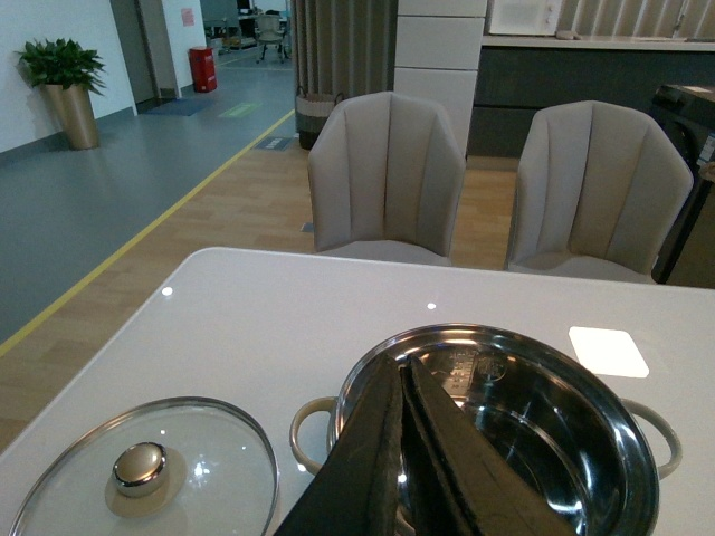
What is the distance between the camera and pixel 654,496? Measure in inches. 12.4 inches from the camera.
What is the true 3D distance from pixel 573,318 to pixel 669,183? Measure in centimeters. 84.6 centimeters or so.
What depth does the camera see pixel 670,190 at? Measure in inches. Somewhere near 49.6 inches.
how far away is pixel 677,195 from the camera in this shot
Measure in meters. I'd estimate 1.253 meters.
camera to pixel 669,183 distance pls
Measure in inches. That's 49.5 inches.
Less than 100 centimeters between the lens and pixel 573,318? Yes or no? Yes
